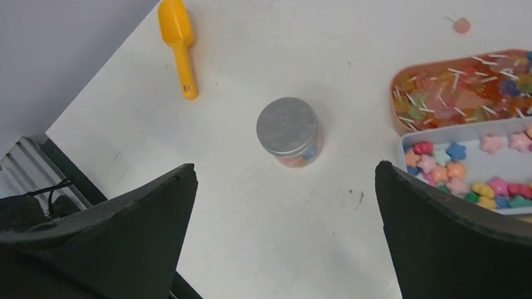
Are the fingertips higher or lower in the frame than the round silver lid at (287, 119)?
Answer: In the frame, the fingertips appear lower than the round silver lid at (287, 119).
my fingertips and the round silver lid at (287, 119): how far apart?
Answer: Around 0.260 m to the round silver lid at (287, 119).
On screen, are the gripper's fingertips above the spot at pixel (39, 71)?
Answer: No.
